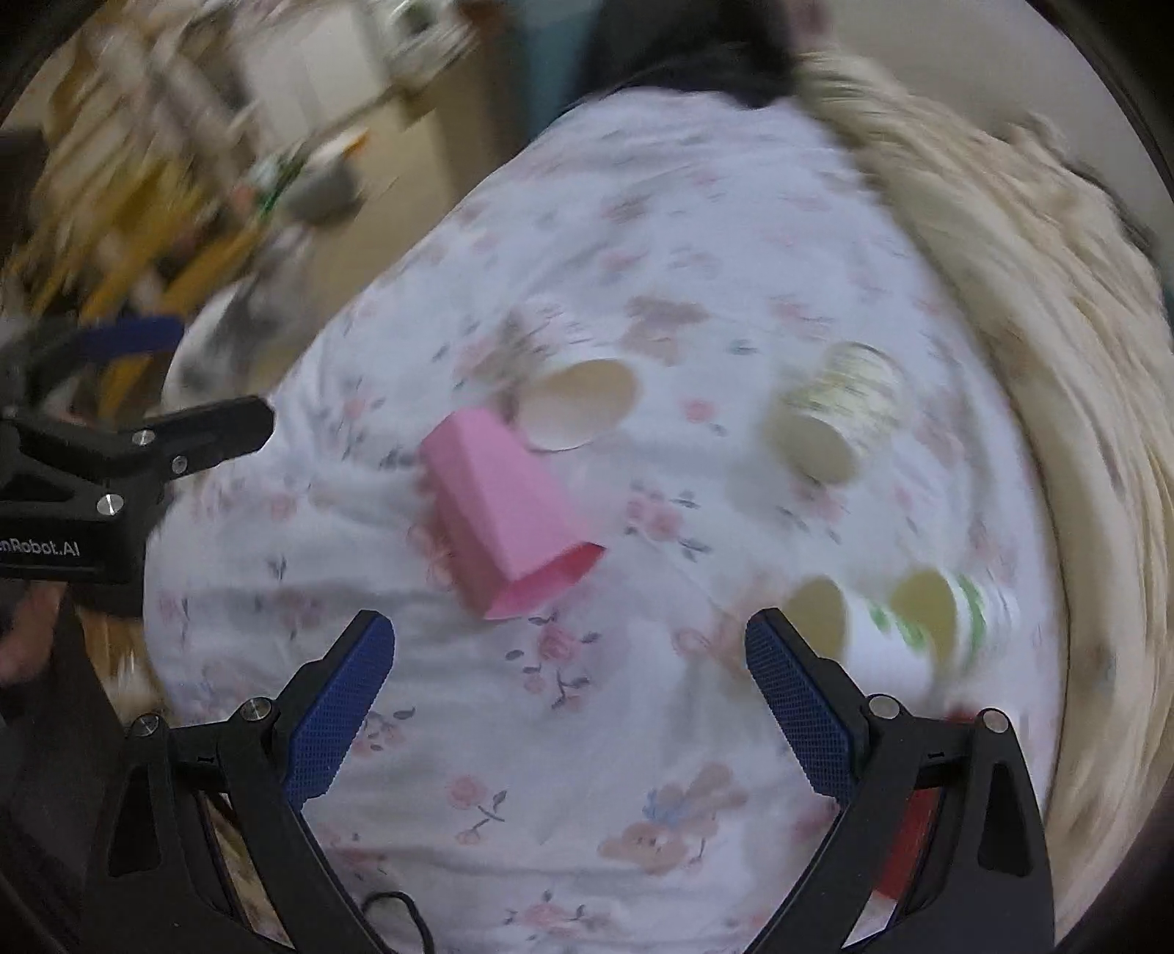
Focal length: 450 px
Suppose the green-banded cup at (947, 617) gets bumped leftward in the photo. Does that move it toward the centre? yes
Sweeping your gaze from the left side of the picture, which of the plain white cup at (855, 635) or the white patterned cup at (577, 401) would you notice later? the plain white cup
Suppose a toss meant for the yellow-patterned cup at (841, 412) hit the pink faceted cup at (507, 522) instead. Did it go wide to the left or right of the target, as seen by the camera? left
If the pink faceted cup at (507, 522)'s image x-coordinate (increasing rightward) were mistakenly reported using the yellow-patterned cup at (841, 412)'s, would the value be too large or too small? too large
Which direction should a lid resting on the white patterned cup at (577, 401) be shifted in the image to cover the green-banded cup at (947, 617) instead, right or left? right
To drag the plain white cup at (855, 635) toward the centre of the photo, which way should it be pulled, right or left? left
